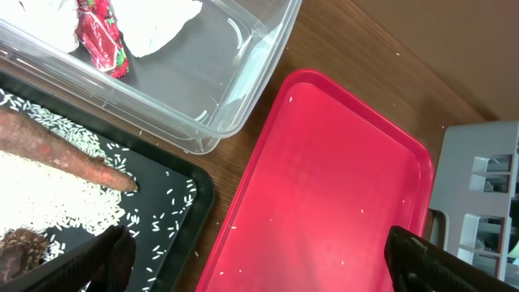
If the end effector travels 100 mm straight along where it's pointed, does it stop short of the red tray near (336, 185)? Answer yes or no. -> yes
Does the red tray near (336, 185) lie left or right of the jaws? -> right
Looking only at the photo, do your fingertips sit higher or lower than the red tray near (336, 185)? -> lower
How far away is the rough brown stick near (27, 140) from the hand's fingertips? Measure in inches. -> 8.5 in
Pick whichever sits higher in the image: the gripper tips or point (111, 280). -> the gripper tips
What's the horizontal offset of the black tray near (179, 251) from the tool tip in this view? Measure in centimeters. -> 8.0 cm to the left
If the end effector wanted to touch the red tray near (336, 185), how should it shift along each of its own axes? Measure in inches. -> 4.1 in to the right; 5.2 in down; 8.9 in forward
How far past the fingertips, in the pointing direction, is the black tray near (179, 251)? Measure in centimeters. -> 12.0 cm
